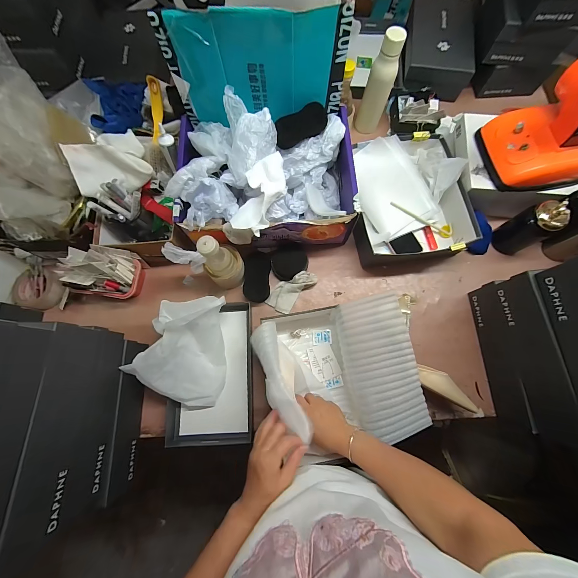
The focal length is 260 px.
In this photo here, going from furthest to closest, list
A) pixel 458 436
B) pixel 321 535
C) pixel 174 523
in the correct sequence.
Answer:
pixel 174 523 → pixel 458 436 → pixel 321 535

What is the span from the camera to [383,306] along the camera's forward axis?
504mm

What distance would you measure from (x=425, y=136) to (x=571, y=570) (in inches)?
30.39

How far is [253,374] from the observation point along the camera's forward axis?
61.8 centimetres

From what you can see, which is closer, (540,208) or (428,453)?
(540,208)

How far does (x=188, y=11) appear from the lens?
0.46m

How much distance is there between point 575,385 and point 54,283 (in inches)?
42.42

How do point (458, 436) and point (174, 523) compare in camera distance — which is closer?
point (458, 436)

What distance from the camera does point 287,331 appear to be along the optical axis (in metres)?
0.63

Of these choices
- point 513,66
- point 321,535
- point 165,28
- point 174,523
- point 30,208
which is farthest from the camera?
point 174,523

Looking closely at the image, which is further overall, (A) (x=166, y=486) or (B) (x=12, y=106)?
(A) (x=166, y=486)

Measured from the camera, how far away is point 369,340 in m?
0.51

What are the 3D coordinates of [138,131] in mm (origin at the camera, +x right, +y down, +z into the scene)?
(-392, -411, 684)

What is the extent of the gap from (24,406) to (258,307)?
0.43 meters

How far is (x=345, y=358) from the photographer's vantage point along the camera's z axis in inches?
21.81

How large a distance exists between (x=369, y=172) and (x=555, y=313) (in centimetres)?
48.5

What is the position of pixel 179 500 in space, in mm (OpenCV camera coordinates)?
(-507, 978, 1213)

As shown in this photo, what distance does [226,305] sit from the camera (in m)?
0.62

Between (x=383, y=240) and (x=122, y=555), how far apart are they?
152.9 centimetres

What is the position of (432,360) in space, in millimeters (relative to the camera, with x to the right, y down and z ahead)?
(341, 171, 622)

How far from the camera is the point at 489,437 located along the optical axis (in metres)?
0.84

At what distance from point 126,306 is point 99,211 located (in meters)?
0.23

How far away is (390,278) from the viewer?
0.68m
